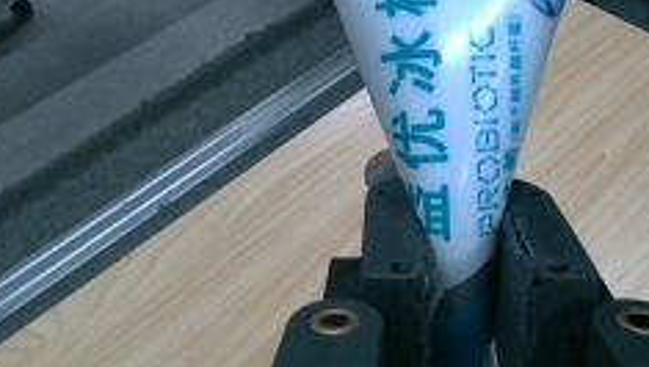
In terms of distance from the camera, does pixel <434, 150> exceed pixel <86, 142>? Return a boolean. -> false
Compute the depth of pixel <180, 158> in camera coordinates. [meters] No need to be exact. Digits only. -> 1.3
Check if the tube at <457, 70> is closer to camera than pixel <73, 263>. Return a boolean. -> true
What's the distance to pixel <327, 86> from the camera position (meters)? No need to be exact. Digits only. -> 1.4
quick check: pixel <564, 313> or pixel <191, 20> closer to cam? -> pixel <564, 313>
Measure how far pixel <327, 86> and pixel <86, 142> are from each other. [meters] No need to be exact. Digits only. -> 0.6
